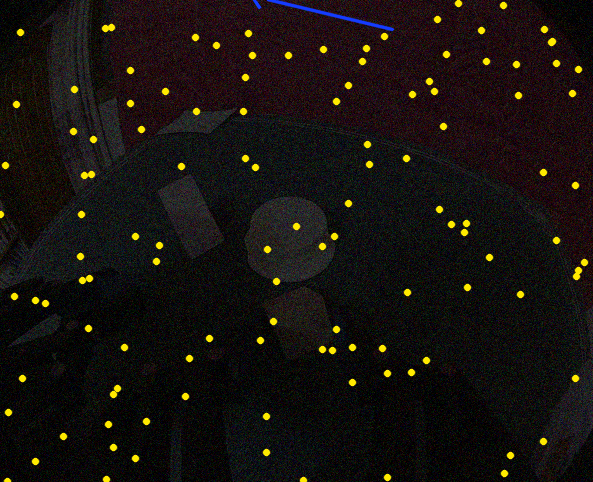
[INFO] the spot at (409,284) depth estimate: 14.4 cm
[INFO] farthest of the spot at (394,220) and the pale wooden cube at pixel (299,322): the spot at (394,220)
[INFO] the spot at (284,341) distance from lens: 11.1 cm
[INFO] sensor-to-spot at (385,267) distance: 15.4 cm
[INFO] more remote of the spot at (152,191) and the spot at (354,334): the spot at (152,191)
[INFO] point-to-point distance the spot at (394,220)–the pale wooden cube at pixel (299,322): 12.6 cm
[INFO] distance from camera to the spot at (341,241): 16.9 cm
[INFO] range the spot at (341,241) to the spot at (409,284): 5.9 cm
